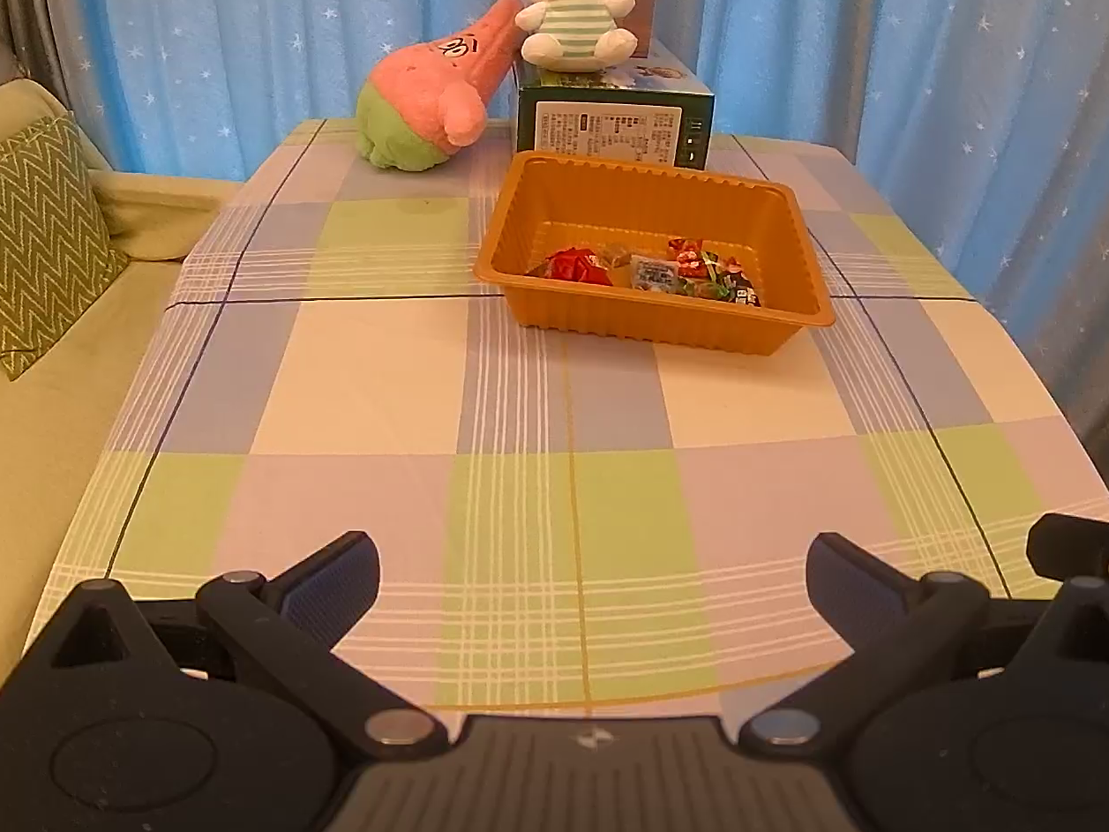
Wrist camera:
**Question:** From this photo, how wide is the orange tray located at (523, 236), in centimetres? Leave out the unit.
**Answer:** 27.2

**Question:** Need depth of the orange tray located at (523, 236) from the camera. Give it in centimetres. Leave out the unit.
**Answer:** 57.5

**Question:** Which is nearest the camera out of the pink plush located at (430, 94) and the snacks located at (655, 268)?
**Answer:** snacks

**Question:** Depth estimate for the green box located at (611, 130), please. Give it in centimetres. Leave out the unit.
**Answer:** 64.8

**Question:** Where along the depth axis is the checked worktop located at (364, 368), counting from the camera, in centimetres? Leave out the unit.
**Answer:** 47.8

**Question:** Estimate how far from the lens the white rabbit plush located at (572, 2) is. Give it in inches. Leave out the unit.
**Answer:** 23.3

